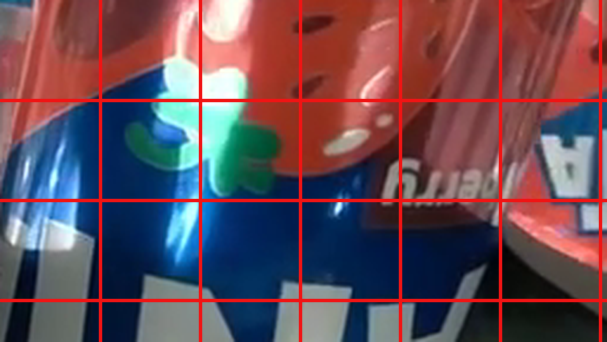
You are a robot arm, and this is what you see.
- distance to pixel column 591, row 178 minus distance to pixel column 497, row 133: 0.155 m
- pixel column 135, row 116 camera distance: 0.073 m
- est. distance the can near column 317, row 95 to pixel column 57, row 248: 0.031 m
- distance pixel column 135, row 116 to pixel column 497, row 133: 0.036 m
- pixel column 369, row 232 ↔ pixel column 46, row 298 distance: 0.034 m
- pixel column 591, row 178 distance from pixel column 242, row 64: 0.187 m
